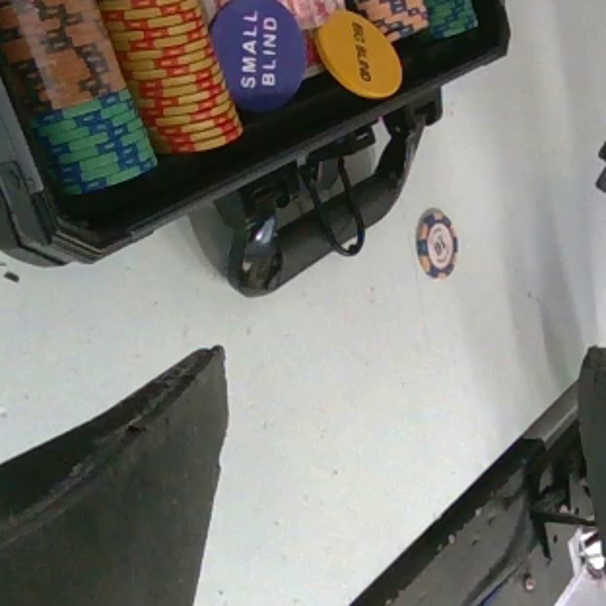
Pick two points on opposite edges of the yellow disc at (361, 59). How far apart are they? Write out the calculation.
True span ≈ 4.4 cm
Edges: (325, 23), (393, 91)
Apparent span = √((393 − 325)² + (91 − 23)²) = 96 px
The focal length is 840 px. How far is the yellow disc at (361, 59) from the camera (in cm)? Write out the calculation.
Distance from the camera = focal length × true span / apparent span = 840 × 4.4 / 96 = 38.5 cm
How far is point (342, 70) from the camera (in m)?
0.377
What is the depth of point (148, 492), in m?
0.102
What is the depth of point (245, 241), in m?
0.338
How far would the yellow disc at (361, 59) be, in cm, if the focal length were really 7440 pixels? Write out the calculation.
Distance from the camera = focal length × true span / apparent span = 7440 × 4.4 / 96 = 341.0 cm
